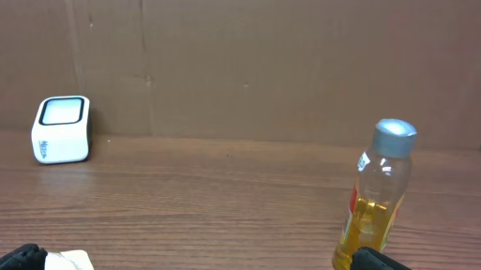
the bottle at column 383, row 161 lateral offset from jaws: Right 15 cm.
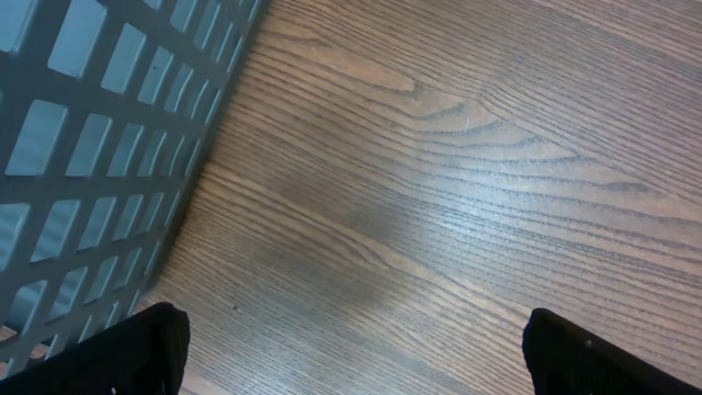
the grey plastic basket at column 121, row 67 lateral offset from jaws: Left 9 cm.
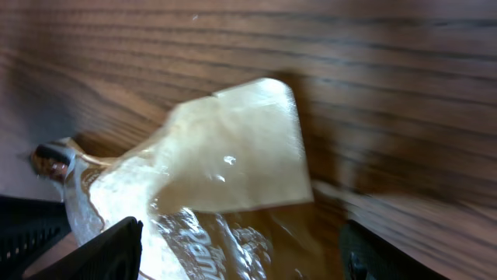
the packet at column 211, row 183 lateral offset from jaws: Left 2 cm.
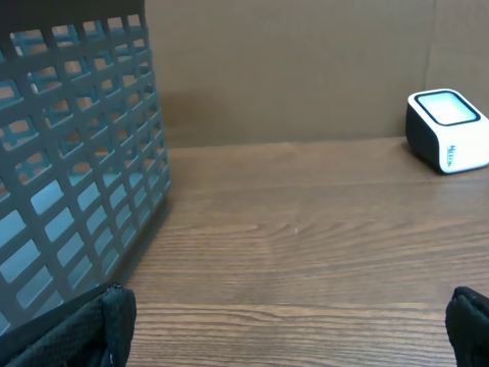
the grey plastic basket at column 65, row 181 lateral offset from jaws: Left 16 cm.
